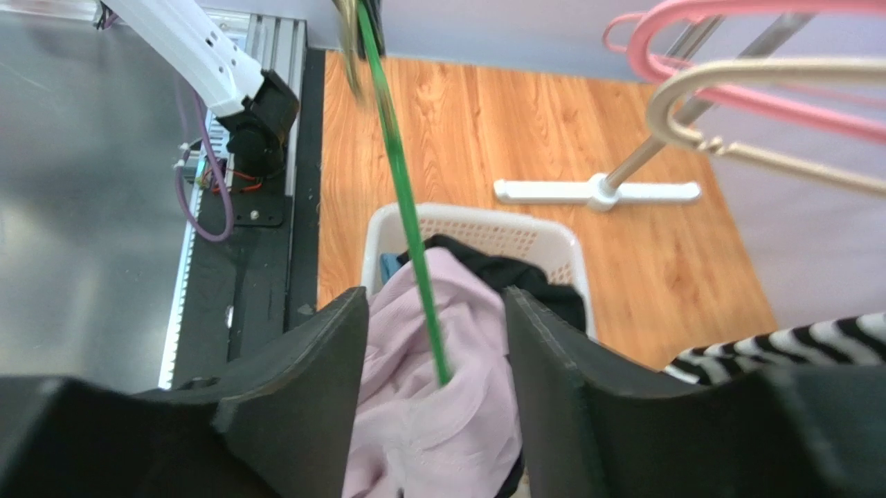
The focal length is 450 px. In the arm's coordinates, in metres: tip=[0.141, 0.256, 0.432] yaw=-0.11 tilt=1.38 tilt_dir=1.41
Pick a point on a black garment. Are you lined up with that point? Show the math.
Black garment: pixel (506, 272)
Going straight down, the gripper lands at: (355, 429)
Gap right in the image ≈ 0.149 m
Gap up in the image ≈ 0.158 m
Image right, in the arm's axes = (cos(yaw), sin(yaw)) = (cos(-0.11), sin(-0.11)) = (0.994, -0.110)
Image up, in the arm's axes = (-sin(yaw), cos(yaw)) = (0.110, 0.994)
Move = gap right · image right + gap up · image up = 0.149 · (0.994, -0.110) + 0.158 · (0.110, 0.994) = (0.165, 0.141) m
Goal = tip + move = (0.141, 0.256) + (0.165, 0.141) = (0.306, 0.397) m
Distance to move = √(0.165² + 0.141²) = 0.217 m
Lined up (within 0.02 m)? 0.217 ≥ 0.02, so no
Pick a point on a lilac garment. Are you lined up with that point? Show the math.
Lilac garment: pixel (435, 441)
Going straight down, the gripper lands at: (355, 429)
Gap right in the image ≈ 0.060 m
Gap up in the image ≈ -0.023 m
Image right, in the arm's axes = (cos(yaw), sin(yaw)) = (cos(-0.11), sin(-0.11)) = (0.994, -0.110)
Image up, in the arm's axes = (-sin(yaw), cos(yaw)) = (0.110, 0.994)
Move = gap right · image right + gap up · image up = 0.060 · (0.994, -0.110) + (-0.023) · (0.110, 0.994) = (0.057, -0.029) m
Goal = tip + move = (0.141, 0.256) + (0.057, -0.029) = (0.198, 0.227) m
Distance to move = √(0.057² + (-0.029)²) = 0.064 m
Lined up (within 0.02 m)? 0.064 ≥ 0.02, so no
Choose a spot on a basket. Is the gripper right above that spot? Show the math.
Basket: pixel (524, 237)
Going straight down, the gripper lands at: (355, 429)
Gap right in the image ≈ 0.189 m
Gap up in the image ≈ 0.223 m
Image right, in the arm's axes = (cos(yaw), sin(yaw)) = (cos(-0.11), sin(-0.11)) = (0.994, -0.110)
Image up, in the arm's axes = (-sin(yaw), cos(yaw)) = (0.110, 0.994)
Move = gap right · image right + gap up · image up = 0.189 · (0.994, -0.110) + 0.223 · (0.110, 0.994) = (0.212, 0.201) m
Goal = tip + move = (0.141, 0.256) + (0.212, 0.201) = (0.353, 0.457) m
Distance to move = √(0.212² + 0.201²) = 0.292 m
Lined up (within 0.02 m)? 0.292 ≥ 0.02, so no
